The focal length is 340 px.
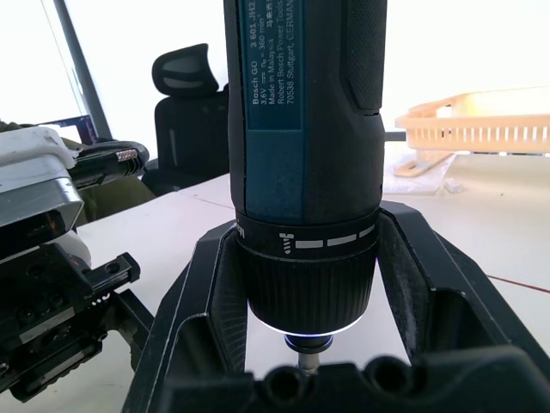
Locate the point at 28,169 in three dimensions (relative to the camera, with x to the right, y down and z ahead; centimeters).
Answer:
(-6.7, -1.0, 9.0)

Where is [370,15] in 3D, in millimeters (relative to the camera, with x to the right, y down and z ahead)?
(18, -36, 64)

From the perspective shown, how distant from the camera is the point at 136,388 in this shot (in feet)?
0.173

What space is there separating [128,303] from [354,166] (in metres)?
0.126

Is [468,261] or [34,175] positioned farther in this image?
[34,175]

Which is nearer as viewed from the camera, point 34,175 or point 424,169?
point 34,175

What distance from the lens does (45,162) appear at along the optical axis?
0.093 meters

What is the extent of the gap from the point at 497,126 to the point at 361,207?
1.455 ft

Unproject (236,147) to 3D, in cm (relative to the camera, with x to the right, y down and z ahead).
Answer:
(-0.9, -1.3, 7.5)

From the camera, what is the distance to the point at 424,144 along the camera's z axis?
49.7 centimetres

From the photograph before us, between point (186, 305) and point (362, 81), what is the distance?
55mm

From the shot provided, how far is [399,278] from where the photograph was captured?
72 millimetres

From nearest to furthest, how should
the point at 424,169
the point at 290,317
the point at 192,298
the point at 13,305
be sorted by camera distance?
the point at 192,298 → the point at 290,317 → the point at 13,305 → the point at 424,169

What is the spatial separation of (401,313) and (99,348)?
14.1 centimetres

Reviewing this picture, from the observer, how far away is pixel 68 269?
130 mm

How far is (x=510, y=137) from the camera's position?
416 mm

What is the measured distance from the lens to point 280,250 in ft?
0.246

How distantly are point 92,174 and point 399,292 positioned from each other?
104mm

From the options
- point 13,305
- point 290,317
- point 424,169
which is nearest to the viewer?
point 290,317

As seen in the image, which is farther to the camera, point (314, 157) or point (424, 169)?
point (424, 169)

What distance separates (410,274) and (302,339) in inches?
1.62

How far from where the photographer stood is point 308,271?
0.076 meters

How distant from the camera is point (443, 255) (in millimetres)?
65
